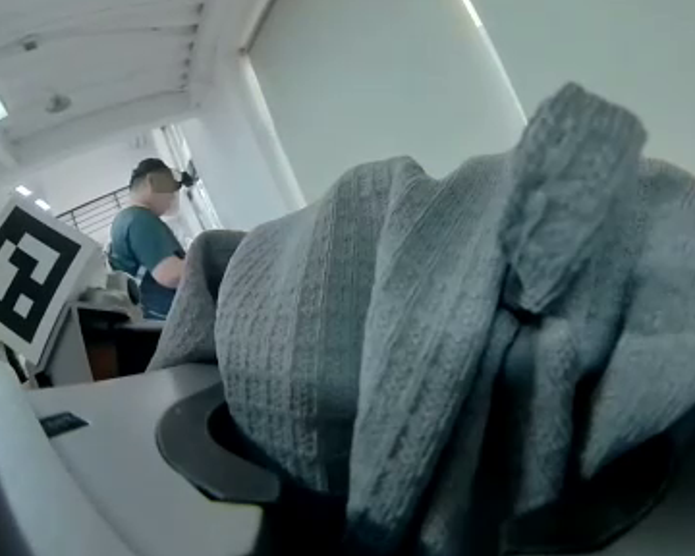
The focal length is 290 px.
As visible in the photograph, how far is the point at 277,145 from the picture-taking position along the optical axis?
81.32 inches

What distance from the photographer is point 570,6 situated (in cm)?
46.5

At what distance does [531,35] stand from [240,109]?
2009mm

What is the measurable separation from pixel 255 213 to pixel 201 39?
150.4 centimetres

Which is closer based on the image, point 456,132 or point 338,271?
point 338,271

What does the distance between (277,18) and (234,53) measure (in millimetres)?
572

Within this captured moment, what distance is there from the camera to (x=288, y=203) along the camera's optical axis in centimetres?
214.0

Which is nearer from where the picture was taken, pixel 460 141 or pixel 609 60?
pixel 609 60

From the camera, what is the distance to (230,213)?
3.068 meters

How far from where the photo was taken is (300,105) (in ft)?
5.537

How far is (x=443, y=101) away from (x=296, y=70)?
1.054 metres

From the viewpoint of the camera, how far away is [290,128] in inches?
73.93

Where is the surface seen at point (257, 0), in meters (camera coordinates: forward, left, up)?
(1.345, 0.700, 1.683)

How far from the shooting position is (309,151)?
6.092 feet

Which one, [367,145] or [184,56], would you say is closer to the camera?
[367,145]

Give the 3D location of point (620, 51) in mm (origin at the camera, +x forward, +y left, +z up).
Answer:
(445, -817, 654)

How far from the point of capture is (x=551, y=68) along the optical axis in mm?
637

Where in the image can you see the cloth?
[460,300]
